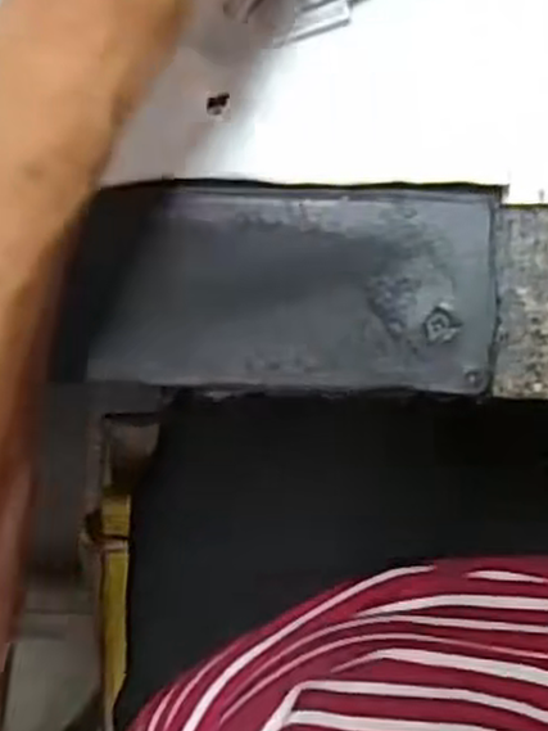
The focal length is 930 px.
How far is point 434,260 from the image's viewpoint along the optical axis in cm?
25.9

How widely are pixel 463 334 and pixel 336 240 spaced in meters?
0.044

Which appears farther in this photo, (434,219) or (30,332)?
(434,219)

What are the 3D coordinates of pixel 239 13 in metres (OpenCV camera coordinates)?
(-0.011, -0.105, 0.269)

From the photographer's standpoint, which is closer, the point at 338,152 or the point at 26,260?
the point at 26,260

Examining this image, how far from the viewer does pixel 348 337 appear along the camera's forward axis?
266 millimetres

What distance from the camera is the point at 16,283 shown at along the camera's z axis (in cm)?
21.2

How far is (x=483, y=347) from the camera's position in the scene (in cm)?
26.1

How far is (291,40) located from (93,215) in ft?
0.257

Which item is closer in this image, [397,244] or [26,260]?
[26,260]

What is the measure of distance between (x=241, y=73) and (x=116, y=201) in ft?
0.178

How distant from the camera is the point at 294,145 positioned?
0.264 meters

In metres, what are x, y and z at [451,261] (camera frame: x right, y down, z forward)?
(0.050, -0.029, 0.258)

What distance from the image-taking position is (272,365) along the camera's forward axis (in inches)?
10.64

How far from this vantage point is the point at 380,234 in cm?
25.9

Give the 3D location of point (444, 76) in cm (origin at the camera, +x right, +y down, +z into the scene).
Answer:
(5.0, -8.4, 26.1)

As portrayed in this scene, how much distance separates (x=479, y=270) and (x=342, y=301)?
4.0 centimetres

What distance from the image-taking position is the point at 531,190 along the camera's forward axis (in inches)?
10.21

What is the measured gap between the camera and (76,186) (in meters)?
0.209

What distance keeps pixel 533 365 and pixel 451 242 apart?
44 millimetres

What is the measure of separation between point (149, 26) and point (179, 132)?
74 mm
